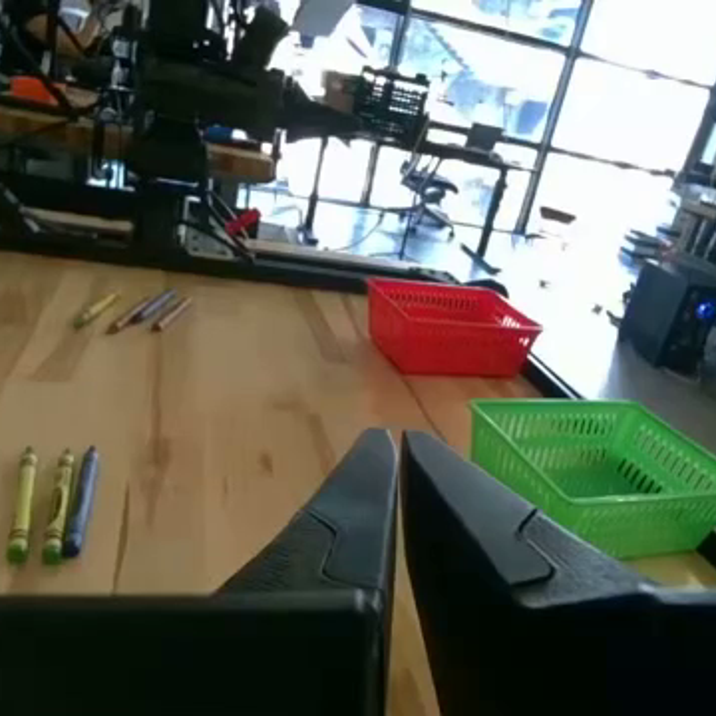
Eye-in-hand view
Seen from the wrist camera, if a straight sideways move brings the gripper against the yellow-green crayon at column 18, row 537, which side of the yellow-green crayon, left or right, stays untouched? Left.
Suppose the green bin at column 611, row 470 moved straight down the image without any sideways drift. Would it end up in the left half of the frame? No.
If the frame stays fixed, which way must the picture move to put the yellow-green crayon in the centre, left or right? Right.
